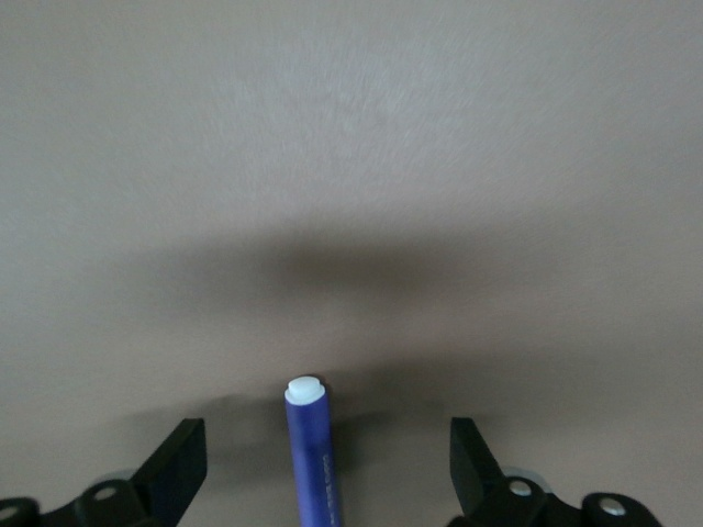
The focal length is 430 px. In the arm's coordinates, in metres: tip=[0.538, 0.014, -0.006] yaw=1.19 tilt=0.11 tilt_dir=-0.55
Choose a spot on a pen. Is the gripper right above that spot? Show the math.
Pen: pixel (310, 455)
Where the gripper would land: (328, 429)
Error right in the image: about -0.006 m
Error up in the image: about -0.004 m
Image right, in the arm's axes = (cos(yaw), sin(yaw)) = (cos(1.19), sin(1.19)) = (0.372, 0.928)
Image up, in the arm's axes = (-sin(yaw), cos(yaw)) = (-0.928, 0.372)
Move = error right * image right + error up * image up = -0.006 * (0.372, 0.928) + (-0.004) * (-0.928, 0.372) = (0.001, -0.007) m
New position = tip + move = (0.538, 0.014) + (0.001, -0.007) = (0.539, 0.007) m
Distance to move = sqrt(0.001^2 + (-0.007)^2) = 0.007 m
Lined up (within 0.02 m)? 0.007 < 0.02, so yes
